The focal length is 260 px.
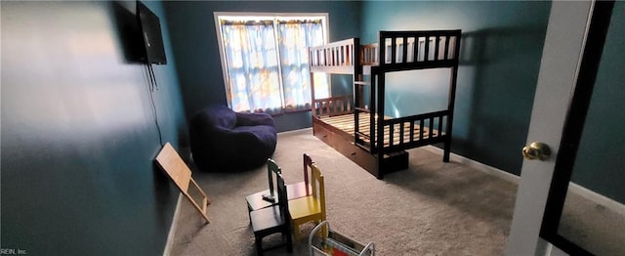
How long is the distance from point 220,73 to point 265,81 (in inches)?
26.7

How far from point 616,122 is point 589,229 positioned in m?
0.79

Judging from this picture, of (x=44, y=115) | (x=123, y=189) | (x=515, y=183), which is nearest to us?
(x=44, y=115)

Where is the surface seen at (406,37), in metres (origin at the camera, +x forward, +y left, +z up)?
(2.46, -0.89, 0.85)

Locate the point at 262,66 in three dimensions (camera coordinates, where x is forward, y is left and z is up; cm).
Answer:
(407, 79, 96)

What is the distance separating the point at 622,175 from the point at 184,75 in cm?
448

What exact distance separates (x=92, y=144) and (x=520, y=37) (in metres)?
3.12

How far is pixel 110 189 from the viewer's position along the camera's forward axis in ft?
3.93

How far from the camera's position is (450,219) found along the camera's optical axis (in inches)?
78.9

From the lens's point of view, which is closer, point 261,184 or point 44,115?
point 44,115

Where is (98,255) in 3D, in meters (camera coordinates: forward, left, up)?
(1.01, 0.83, -0.50)

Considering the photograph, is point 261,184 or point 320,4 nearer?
point 261,184

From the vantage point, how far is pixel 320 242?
1.69 metres

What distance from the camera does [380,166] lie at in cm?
270

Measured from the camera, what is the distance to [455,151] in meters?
3.10

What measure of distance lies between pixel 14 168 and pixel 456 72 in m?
3.17

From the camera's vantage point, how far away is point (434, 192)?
2.38 meters

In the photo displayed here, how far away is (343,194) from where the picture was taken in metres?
2.46

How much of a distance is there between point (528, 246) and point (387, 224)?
3.86 feet

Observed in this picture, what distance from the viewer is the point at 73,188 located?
0.95 meters

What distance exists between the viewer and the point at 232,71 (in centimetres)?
399

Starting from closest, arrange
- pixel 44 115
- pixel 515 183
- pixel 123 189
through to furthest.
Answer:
pixel 44 115
pixel 123 189
pixel 515 183

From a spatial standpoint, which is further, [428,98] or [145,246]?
[428,98]
